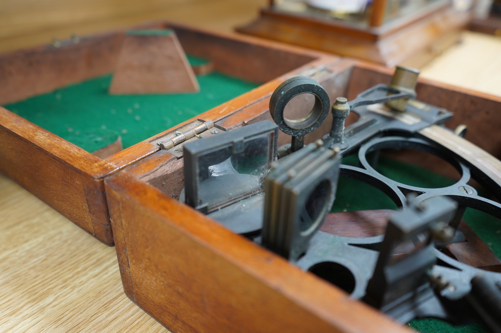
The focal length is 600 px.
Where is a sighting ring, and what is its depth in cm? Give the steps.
Location: (291, 93)
Edges: (278, 128), (319, 84)
Apparent size = √((319 - 278)² + (128 - 84)²) = 60 px
Real size ≈ 3.3 cm
Depth = focal length × real size / apparent size = 600 × 3.3 / 60 = 33.0 cm
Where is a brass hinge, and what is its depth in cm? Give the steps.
Location: (186, 136)
Edges: (159, 147), (213, 125)
Apparent size = √((213 - 159)² + (147 - 125)²) = 58 px
Real size ≈ 3.2 cm
Depth = focal length × real size / apparent size = 600 × 3.2 / 58 = 33.1 cm
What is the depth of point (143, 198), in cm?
28.0
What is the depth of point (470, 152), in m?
0.375
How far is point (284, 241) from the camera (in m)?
0.269
